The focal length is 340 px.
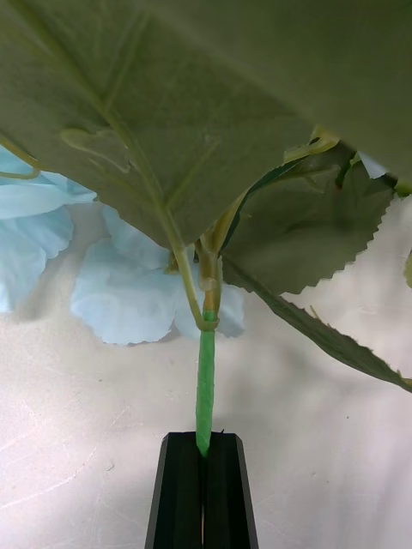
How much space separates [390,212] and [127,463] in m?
0.15

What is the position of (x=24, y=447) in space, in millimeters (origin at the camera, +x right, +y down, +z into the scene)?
(-62, 60, 115)

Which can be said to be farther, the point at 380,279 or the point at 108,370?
the point at 380,279

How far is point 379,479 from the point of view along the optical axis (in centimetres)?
13.9

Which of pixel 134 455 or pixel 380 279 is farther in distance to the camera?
pixel 380 279

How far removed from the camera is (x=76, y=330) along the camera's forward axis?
4.71 inches

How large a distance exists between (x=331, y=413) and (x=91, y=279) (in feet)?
0.35

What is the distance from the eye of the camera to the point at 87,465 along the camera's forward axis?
4.67 inches

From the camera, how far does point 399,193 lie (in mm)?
142

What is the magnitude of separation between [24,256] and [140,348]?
51mm

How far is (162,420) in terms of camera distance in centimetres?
12.4

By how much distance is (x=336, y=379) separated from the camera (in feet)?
0.45

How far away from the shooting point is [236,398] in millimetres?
129

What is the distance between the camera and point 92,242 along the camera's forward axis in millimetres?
121

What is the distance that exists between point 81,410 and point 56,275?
0.05 m

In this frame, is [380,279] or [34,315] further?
[380,279]

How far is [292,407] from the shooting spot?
0.13 metres

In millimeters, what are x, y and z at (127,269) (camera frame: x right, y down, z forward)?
(-27, -2, 119)

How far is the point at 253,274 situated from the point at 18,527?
121mm

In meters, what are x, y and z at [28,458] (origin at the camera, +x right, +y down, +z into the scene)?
(-0.061, 0.064, 0.115)

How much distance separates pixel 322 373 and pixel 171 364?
6.1 cm
